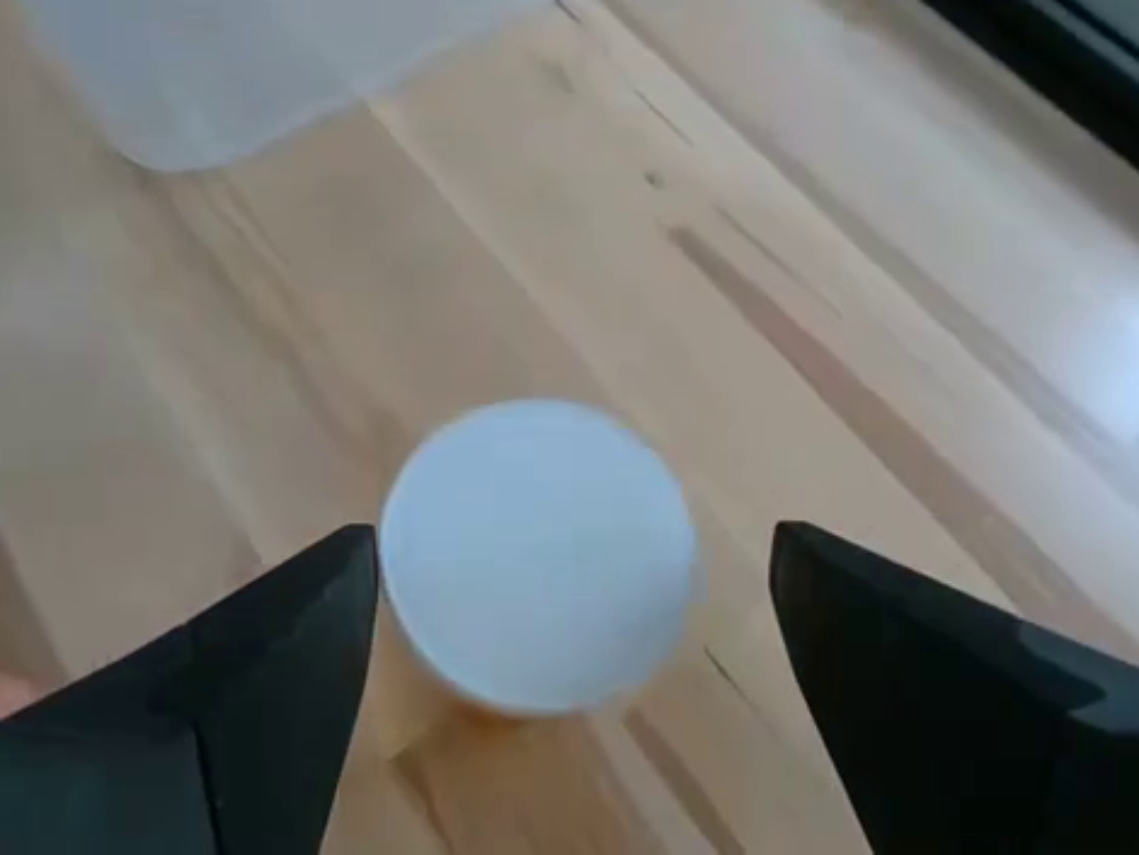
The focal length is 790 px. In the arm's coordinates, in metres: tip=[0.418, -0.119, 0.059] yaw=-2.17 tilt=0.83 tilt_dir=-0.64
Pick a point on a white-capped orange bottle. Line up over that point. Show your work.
White-capped orange bottle: at (534, 558)
Spot straight below the gripper: (591, 551)
Error right in the image ~ -0.008 m
Error up in the image ~ -0.002 m
Image right, in the arm's axes = (cos(yaw), sin(yaw)) = (cos(-2.17), sin(-2.17)) = (-0.564, -0.826)
Image up, in the arm's axes = (-sin(yaw), cos(yaw)) = (0.826, -0.564)
Move = error right * image right + error up * image up = -0.008 * (-0.564, -0.826) + (-0.002) * (0.826, -0.564) = (0.003, 0.008) m
New position = tip + move = (0.418, -0.119) + (0.003, 0.008) = (0.421, -0.111) m
Length of the move = sqrt(0.003**2 + 0.008**2) = 0.009 m
Lined up to begin with (within 0.02 m)? 0.009 < 0.02, so yes
